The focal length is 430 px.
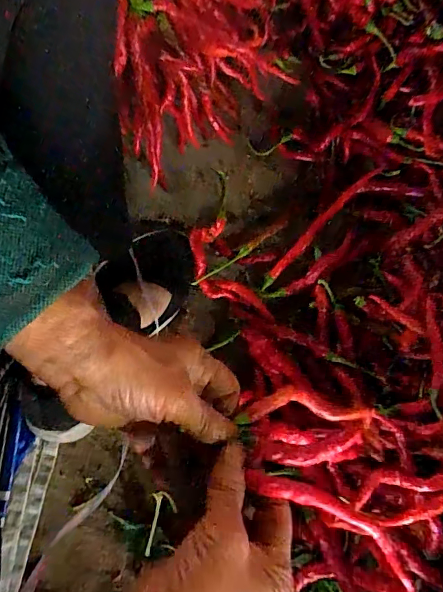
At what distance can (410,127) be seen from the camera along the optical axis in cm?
45.1

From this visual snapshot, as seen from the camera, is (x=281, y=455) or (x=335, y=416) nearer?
(x=281, y=455)

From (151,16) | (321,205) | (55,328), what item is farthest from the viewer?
(321,205)

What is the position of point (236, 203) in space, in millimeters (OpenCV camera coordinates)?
(17, -103, 486)

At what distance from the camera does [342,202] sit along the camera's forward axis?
0.469 metres

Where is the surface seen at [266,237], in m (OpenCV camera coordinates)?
(0.049, -0.063, 0.471)

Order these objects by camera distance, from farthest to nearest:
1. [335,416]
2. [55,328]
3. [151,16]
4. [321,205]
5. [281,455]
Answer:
[321,205] → [151,16] → [335,416] → [281,455] → [55,328]

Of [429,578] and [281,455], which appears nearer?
[281,455]

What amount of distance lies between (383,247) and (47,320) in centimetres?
34.3

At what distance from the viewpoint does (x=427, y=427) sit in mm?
361

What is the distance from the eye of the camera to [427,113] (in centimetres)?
43.9

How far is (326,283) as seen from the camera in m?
0.441

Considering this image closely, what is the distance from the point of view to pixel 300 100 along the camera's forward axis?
0.494 m

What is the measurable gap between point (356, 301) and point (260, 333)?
0.099m

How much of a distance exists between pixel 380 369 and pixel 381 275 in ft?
0.321

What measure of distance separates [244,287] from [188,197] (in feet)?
0.424

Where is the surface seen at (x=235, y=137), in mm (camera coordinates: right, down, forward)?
(16, -181, 498)

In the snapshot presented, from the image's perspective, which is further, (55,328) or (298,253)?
(298,253)

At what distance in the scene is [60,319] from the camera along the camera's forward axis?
231 millimetres

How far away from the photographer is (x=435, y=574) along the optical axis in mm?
339

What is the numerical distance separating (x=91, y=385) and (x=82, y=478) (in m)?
0.219

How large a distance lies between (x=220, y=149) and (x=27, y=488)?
0.401 meters

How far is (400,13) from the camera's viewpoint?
1.583 ft
